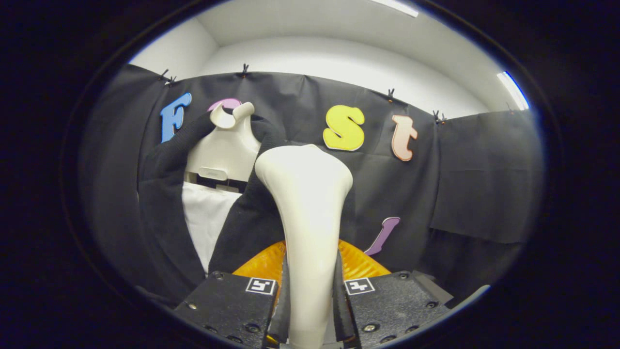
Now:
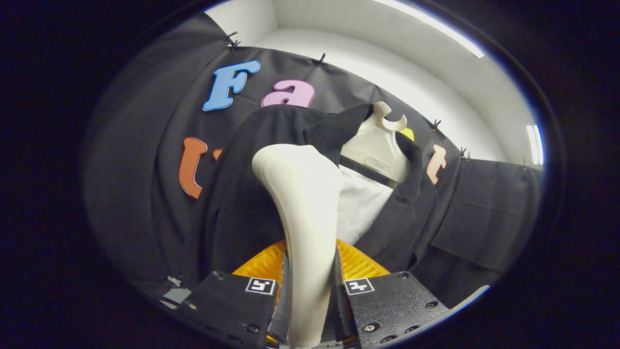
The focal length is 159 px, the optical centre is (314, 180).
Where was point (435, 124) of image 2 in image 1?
[389, 94]
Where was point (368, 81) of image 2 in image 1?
[296, 74]
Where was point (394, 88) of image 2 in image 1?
[328, 72]
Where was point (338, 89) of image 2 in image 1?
[265, 93]
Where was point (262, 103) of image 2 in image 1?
hidden
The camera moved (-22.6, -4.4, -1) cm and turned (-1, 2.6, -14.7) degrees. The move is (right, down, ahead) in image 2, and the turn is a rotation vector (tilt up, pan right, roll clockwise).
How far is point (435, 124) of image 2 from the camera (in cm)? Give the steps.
In image 1: (389, 94)
Lens distortion: too large to triangulate
Estimated depth: about 69.6 cm
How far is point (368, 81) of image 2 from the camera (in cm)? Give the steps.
In image 1: (296, 74)
Lens distortion: too large to triangulate
Estimated depth: about 59.2 cm
